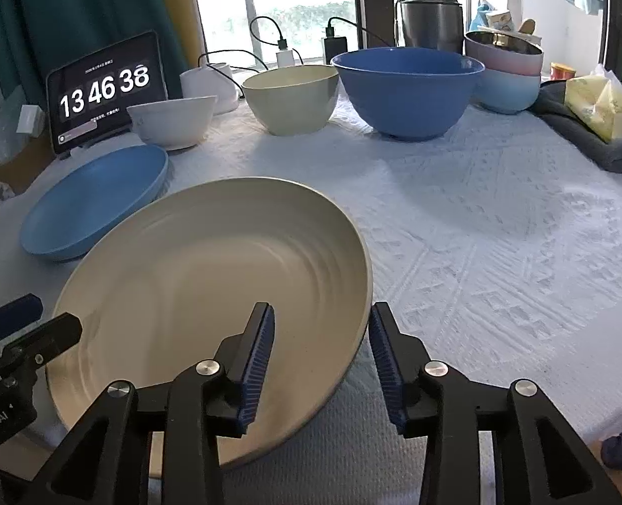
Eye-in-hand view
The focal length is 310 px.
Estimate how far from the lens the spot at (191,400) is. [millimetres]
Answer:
66 mm
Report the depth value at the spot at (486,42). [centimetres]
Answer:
31.6 cm
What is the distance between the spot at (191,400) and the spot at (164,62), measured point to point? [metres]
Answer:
0.591 m
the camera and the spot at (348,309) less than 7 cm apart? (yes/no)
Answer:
no
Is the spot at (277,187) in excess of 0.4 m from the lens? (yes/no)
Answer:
no
